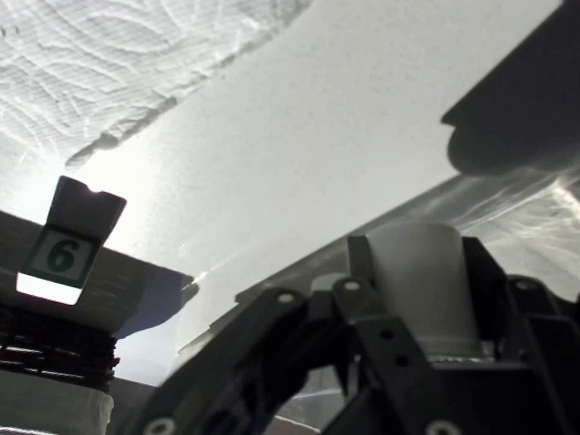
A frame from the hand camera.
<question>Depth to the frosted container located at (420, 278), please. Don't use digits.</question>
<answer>thirteen centimetres</answer>
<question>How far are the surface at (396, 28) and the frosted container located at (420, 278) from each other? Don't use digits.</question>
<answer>seven centimetres</answer>
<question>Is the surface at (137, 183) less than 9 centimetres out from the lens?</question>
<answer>no</answer>
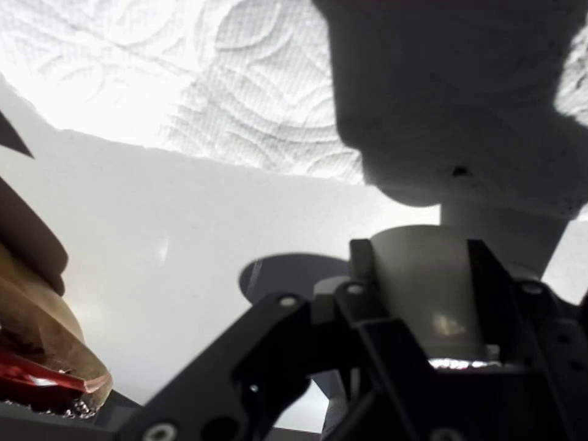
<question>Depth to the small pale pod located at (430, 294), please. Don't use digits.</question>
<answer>fourteen centimetres</answer>
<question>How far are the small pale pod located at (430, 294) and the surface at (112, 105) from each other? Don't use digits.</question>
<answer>twelve centimetres</answer>
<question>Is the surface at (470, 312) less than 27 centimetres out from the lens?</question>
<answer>yes</answer>
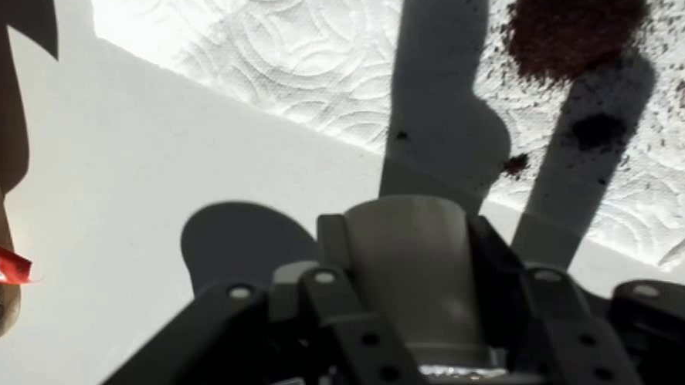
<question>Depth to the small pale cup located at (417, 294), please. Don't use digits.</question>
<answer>fourteen centimetres</answer>
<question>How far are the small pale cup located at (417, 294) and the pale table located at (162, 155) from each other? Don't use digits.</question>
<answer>nineteen centimetres</answer>
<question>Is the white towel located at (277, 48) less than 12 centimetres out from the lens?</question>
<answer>no</answer>
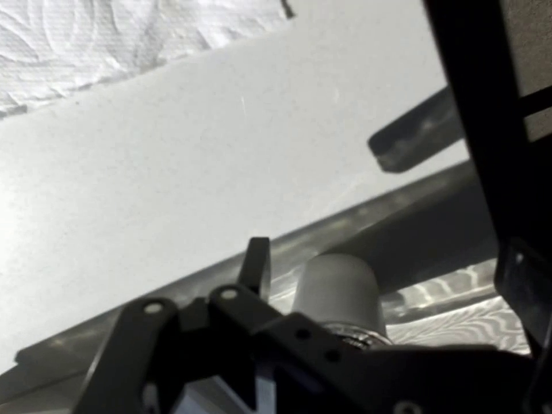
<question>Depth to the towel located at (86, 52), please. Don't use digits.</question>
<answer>fifteen centimetres</answer>
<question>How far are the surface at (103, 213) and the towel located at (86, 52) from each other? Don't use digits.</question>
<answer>seven centimetres</answer>
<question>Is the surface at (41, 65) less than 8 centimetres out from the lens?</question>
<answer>no</answer>
